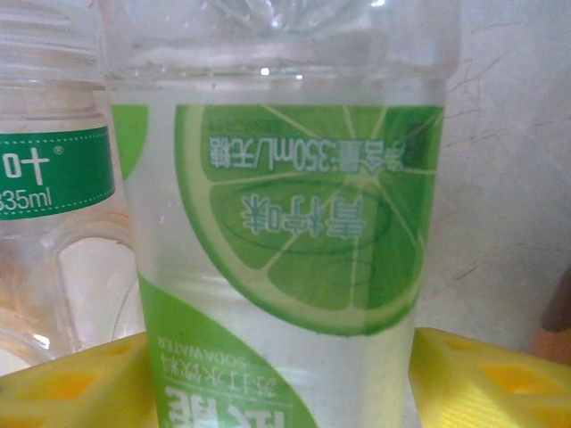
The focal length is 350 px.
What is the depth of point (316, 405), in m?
0.06
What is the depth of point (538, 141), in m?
0.09
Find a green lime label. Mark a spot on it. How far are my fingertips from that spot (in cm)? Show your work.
Where the fingertips would meet: at (286, 347), depth ≈ 9.3 cm
Green lime label: at (308, 198), depth ≈ 5.1 cm
Ahead = object depth − fingertip depth = 5.1 − 9.3 = -4.2 cm
Right of the fingertips ≈ 0.2 cm
Down from the fingertips ≈ -3.8 cm
Total distance = √(ahead² + right² + down²) = √((-4.2)² + 0.2² + (-3.8)²) = 5.7 cm
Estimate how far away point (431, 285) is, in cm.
10.7
